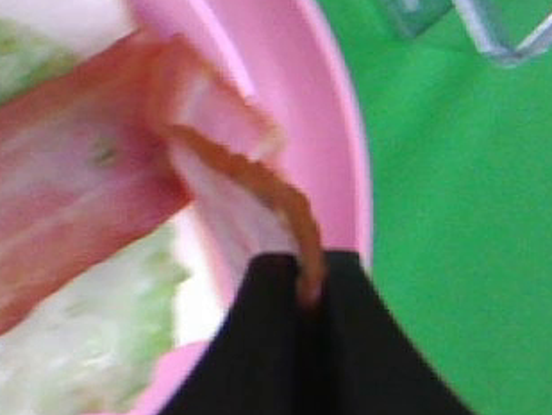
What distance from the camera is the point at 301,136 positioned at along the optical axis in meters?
0.24

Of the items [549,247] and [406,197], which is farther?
[549,247]

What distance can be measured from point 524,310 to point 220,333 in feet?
0.82

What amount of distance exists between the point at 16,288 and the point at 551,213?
0.21m

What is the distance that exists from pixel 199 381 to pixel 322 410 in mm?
17

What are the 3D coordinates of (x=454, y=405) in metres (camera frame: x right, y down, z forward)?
(0.016, 0.018, 0.083)

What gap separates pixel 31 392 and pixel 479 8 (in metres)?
0.15

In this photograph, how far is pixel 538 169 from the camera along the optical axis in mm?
325

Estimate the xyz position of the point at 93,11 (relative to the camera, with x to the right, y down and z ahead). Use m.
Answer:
(-0.043, -0.046, 0.204)

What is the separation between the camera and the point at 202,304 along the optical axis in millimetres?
229

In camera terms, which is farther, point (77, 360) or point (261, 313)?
point (77, 360)

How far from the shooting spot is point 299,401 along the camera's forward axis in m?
0.10

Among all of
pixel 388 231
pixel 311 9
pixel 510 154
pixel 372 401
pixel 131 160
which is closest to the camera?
pixel 372 401

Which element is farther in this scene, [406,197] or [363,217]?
[406,197]

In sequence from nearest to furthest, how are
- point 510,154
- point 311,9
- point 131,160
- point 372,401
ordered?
point 372,401
point 131,160
point 311,9
point 510,154

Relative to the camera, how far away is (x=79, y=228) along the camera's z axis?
0.647 feet

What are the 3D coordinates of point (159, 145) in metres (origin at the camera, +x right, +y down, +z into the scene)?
(-0.027, -0.014, 0.205)

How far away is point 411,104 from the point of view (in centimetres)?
28.9

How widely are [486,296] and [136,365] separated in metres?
0.14

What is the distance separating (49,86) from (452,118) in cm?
15.4

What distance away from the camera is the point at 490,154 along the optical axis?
0.31m

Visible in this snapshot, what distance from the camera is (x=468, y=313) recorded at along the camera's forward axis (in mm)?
313

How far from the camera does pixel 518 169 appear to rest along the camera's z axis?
0.32 m
